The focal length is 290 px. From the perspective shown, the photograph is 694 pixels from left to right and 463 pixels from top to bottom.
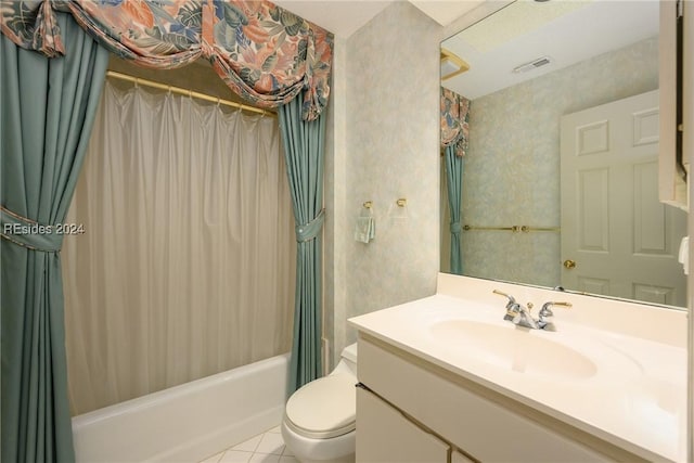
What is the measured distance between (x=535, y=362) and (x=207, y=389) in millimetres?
1519

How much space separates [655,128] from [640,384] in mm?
679

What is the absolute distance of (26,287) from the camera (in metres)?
1.07

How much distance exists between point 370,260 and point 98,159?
1426 millimetres

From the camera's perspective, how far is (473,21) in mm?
1211

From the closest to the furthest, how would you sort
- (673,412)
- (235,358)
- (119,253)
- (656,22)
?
(673,412) → (656,22) → (119,253) → (235,358)

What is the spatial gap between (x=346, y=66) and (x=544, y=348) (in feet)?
5.97

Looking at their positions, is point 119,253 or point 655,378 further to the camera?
point 119,253

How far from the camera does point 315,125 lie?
179cm

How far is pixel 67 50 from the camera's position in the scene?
3.71ft

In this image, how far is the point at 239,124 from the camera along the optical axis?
1709 mm

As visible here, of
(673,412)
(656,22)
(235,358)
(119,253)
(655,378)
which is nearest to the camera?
(673,412)

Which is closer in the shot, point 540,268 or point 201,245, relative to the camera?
point 540,268

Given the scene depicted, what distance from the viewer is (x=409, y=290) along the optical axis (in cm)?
149

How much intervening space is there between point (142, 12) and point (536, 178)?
5.63 feet

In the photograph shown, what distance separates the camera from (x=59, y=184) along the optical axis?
113 cm

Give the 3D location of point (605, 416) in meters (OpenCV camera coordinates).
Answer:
(0.44, 0.32, 0.50)

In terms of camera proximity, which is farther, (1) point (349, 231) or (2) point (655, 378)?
(1) point (349, 231)

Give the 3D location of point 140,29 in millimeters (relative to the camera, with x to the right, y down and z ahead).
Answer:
(-861, -841, 1214)

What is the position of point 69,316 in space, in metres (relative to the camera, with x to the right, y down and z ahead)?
(-1.23, 0.38, 1.29)

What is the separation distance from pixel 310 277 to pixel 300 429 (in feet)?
2.73

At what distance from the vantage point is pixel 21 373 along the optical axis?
1060mm

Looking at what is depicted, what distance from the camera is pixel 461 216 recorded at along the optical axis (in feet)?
4.28
